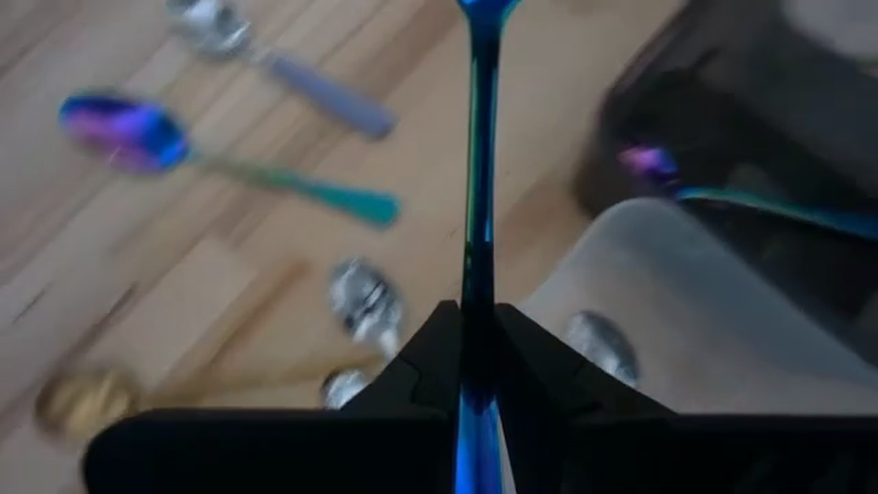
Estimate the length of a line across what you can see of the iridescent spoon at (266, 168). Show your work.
Physical size ≈ 19.9 cm
Edge pixels: (59, 117), (397, 201)
Size in the image = √((397 − 59)² + (201 − 117)²) = 348 px
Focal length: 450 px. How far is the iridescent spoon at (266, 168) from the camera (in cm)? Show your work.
Distance = focal length × physical size / size in the image = 450 × 19.9 / 348 = 25.7 cm
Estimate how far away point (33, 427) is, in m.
0.243
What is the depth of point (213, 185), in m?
0.275
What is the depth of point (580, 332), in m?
0.254
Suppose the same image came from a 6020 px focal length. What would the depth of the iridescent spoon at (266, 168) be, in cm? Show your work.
Distance = focal length × physical size / size in the image = 6020 × 19.9 / 348 = 344.2 cm
